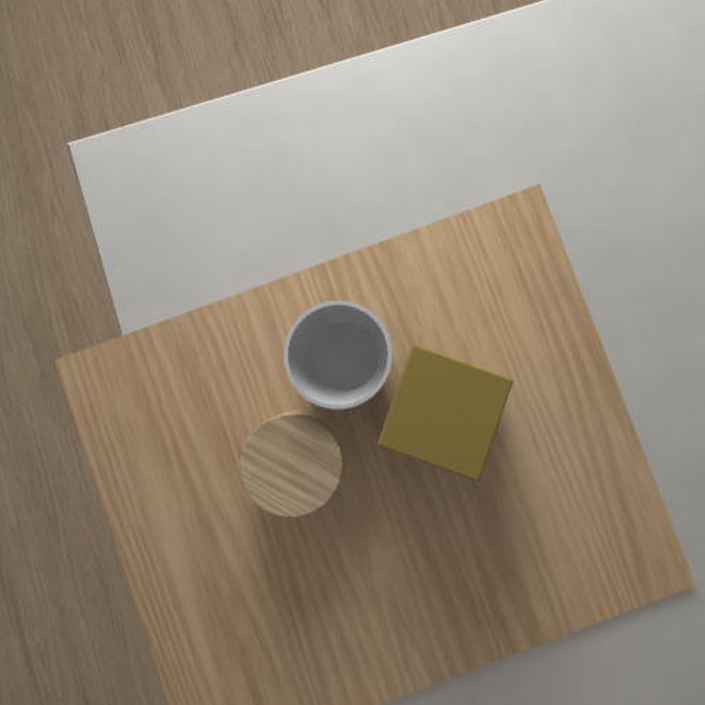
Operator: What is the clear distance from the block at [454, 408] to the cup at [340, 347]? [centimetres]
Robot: 0.7
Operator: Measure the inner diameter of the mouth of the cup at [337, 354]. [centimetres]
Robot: 5.5
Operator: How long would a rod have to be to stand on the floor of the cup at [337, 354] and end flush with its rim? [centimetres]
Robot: 4.2
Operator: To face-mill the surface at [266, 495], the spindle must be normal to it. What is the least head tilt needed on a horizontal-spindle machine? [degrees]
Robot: 90
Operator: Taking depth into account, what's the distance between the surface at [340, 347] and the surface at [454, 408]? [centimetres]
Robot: 9.1
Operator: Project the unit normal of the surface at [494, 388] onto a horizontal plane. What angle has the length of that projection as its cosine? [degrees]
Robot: 90
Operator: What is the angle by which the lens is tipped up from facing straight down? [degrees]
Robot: 5
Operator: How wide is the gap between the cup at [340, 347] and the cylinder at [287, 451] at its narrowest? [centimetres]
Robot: 1.0
